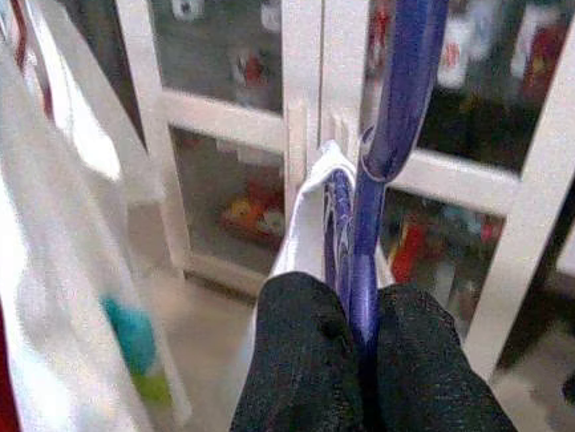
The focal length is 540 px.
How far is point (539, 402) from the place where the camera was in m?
0.969

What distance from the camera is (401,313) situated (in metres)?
0.079

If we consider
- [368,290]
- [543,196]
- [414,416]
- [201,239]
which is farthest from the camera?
[201,239]

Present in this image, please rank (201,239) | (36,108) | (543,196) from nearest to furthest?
(36,108), (543,196), (201,239)

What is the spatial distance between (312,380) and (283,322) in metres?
0.013

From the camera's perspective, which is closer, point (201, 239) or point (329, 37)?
point (329, 37)

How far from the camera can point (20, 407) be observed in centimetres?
20.8

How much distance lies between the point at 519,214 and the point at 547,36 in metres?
0.236

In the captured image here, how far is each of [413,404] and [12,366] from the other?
19.0 cm

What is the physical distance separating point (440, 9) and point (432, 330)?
4.3cm

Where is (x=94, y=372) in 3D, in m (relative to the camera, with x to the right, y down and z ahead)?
(-0.087, 0.071, 0.240)

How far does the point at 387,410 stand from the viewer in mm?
68

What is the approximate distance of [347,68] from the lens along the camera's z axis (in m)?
0.753

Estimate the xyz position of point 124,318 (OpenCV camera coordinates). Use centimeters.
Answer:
(-11.6, 7.3, 38.3)

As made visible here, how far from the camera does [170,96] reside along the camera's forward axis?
3.086 feet

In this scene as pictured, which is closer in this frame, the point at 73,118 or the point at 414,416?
the point at 414,416

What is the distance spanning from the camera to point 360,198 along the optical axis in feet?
0.259

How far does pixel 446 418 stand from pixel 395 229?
0.865 meters

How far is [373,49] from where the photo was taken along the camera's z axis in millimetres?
746

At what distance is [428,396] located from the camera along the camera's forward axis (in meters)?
0.064

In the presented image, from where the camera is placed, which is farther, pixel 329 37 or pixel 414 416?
pixel 329 37

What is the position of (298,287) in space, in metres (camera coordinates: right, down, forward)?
(0.002, 0.011, 0.083)

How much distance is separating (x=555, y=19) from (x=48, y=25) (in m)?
0.560
